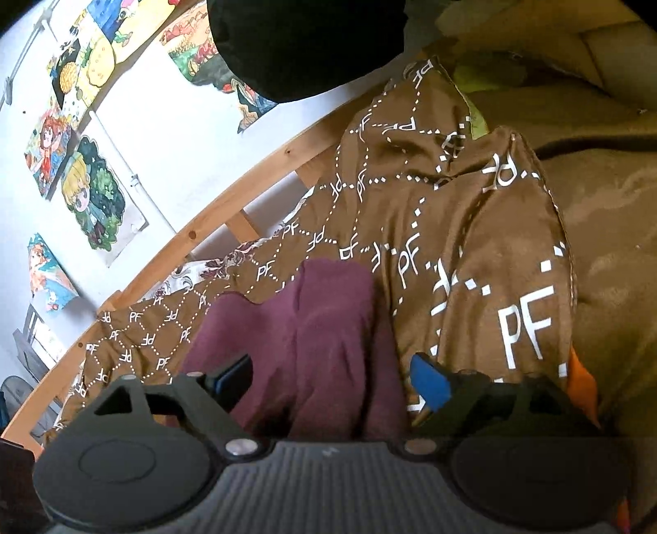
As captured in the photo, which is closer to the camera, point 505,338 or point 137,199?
point 505,338

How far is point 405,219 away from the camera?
0.224 m

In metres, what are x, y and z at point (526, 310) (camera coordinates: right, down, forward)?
(0.069, 0.009, 0.093)

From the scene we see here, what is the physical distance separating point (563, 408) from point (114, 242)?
98.1 centimetres

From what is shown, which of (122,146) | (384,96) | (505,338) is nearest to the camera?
(505,338)

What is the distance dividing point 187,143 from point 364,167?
1.637ft

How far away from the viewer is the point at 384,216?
0.863 ft

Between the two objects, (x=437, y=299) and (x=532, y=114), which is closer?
(x=437, y=299)

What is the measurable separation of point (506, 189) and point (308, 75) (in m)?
0.266

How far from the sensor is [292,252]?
0.404m

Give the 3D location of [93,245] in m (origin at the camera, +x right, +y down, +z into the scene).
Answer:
(-0.745, -0.124, 0.733)

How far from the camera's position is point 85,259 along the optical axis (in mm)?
761

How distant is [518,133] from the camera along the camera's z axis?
0.477 feet

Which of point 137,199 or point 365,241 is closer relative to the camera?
point 365,241

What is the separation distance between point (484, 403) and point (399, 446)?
3.3 centimetres

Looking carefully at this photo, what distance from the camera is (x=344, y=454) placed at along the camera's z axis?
0.053 m

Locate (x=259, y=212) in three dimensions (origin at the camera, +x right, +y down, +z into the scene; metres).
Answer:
(-0.152, -0.150, 0.613)

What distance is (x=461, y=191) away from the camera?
16.3 centimetres

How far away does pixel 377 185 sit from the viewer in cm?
28.8

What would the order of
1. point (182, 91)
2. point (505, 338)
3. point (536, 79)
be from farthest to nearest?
point (182, 91) > point (536, 79) > point (505, 338)

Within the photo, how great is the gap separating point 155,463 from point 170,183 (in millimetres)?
752

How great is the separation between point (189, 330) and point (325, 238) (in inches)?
12.71

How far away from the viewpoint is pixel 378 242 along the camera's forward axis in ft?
0.862
